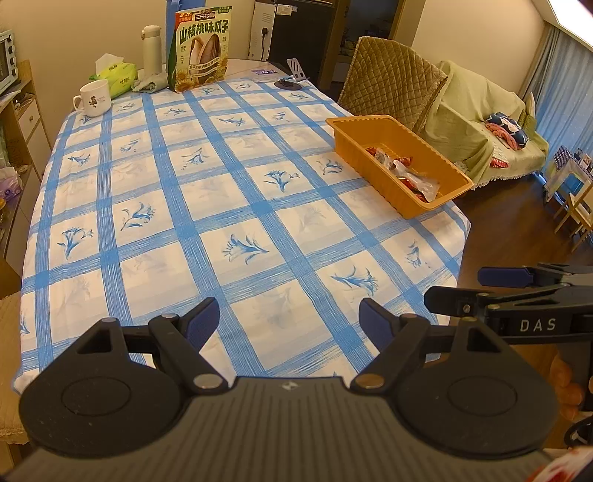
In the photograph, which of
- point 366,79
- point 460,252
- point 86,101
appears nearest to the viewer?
point 460,252

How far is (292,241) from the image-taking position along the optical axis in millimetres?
386

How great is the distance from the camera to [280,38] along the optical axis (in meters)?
1.031

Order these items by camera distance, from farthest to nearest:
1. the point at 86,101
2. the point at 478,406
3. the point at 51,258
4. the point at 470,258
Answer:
the point at 470,258 > the point at 86,101 > the point at 51,258 > the point at 478,406

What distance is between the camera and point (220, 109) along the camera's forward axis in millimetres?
621

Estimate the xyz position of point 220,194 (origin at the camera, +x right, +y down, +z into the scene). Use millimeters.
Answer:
(-108, -64, 427)

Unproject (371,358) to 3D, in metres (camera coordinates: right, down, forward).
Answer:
(0.097, 0.146, 0.291)

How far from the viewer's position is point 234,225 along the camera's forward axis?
389 millimetres

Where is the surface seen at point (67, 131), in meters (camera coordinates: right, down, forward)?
(-0.572, -0.264, 0.504)

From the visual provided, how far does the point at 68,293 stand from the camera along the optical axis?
0.888 ft

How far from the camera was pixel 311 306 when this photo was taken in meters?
0.326

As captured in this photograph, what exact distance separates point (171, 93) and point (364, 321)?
788 millimetres

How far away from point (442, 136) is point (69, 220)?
2.278m

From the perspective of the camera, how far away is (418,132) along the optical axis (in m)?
1.019

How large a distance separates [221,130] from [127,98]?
37.4cm

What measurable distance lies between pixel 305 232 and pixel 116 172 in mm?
360

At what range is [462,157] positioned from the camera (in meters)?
1.728

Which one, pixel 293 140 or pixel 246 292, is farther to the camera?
pixel 293 140

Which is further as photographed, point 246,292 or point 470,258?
point 470,258

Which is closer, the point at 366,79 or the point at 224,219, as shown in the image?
the point at 224,219

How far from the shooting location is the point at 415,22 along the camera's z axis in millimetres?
1513

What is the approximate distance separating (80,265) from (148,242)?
10.9 cm

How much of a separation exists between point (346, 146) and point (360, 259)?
0.239 m
